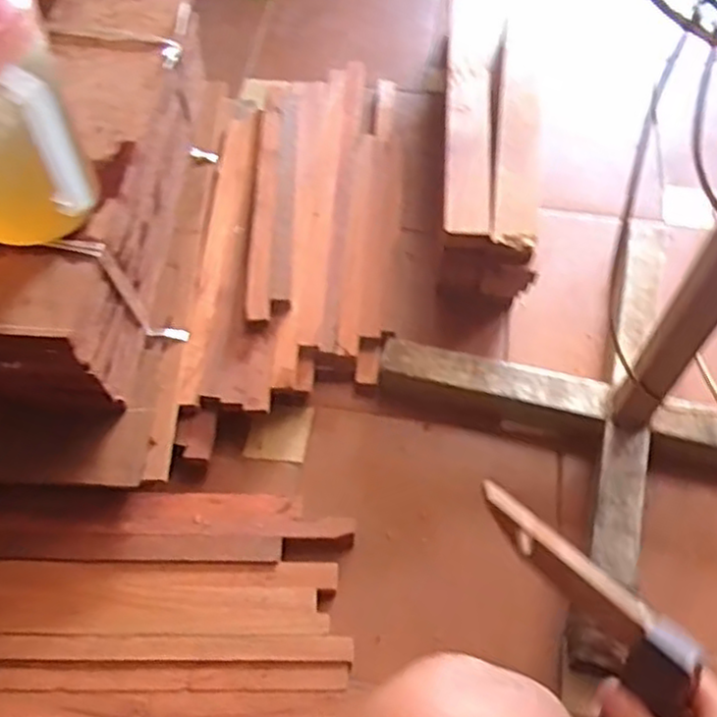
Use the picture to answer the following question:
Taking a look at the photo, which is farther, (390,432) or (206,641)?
(390,432)

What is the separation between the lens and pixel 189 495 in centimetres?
81.3

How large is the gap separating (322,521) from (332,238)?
38.5cm

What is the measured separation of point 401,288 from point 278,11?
0.671m

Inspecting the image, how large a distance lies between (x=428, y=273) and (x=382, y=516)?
14.10 inches

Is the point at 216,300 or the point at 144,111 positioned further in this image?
the point at 216,300

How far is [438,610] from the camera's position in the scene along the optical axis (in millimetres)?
747

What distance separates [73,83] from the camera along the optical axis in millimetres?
844

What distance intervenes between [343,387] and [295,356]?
0.074 meters

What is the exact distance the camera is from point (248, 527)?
78.8 centimetres

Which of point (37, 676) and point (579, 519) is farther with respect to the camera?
point (579, 519)

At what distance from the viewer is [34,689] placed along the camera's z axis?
710 millimetres

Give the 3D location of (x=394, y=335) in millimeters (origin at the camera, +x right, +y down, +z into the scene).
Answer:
(47, -29, 915)

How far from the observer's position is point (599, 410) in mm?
827

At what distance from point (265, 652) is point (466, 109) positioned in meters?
0.703

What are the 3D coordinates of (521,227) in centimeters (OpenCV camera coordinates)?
(19.4, -15.6, 84.6)

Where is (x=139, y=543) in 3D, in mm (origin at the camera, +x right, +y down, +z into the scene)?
(-232, 198, 774)

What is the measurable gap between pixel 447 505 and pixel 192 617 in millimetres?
300

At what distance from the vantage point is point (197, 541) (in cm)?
77.3

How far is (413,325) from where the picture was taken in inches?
37.58

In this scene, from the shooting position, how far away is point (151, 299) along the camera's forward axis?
0.846 metres
